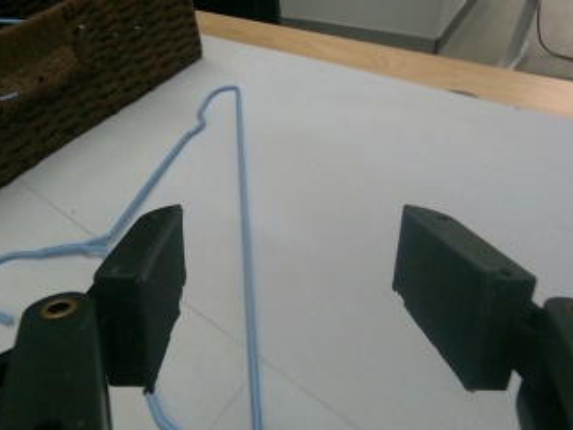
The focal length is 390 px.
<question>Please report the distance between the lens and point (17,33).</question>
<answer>About 28.5 centimeters</answer>
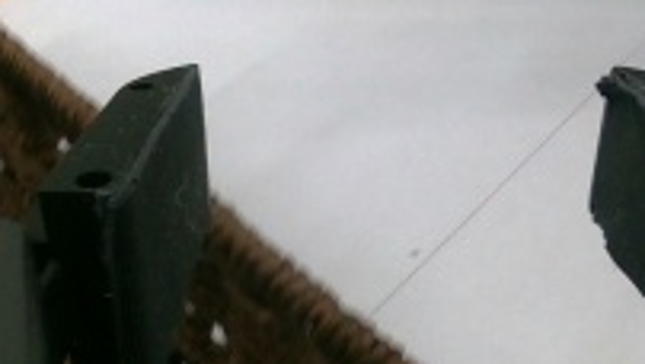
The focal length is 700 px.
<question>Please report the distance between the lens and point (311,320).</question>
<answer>About 14.5 centimeters</answer>
